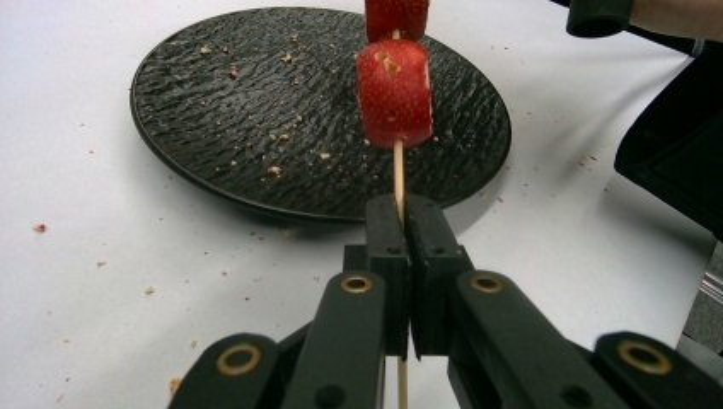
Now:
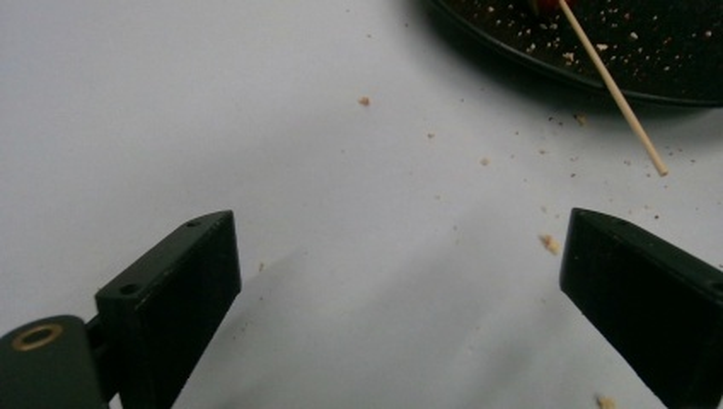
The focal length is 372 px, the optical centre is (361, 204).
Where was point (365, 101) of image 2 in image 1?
[41, 227]
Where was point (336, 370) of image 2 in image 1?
out of view
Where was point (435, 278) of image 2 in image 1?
out of view
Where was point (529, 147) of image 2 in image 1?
[212, 269]
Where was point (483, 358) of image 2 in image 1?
out of view
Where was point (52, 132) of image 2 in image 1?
out of view
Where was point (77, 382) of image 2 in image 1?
on the gripper
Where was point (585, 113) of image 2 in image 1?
[295, 224]
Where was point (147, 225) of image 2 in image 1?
out of view
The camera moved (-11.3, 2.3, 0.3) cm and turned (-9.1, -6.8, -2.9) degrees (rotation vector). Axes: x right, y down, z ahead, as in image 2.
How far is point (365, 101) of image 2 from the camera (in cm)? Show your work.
Same point in image 1: (41, 227)
Lens distortion: small
Corrected for the turn = (41, 227) rotated by (9.1, 6.8, 2.9) degrees = (110, 154)
Disparity in x = 110 − 365 = -255 px
Pixels from centre = 110 − 361 = -251 px
Depth = (focal length × move right − pixels from centre × move ahead) ÷ disparity = (372 × (-11.3) − (-251) × 0.3) ÷ (-255) = (-4203.6 − (-75.3)) ÷ (-255) = -4128.3 ÷ (-255) = 16.2 cm
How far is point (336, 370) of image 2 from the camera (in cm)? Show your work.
Same point in image 1: out of view, so can't triangulate
Depth ≈ 10.2 cm
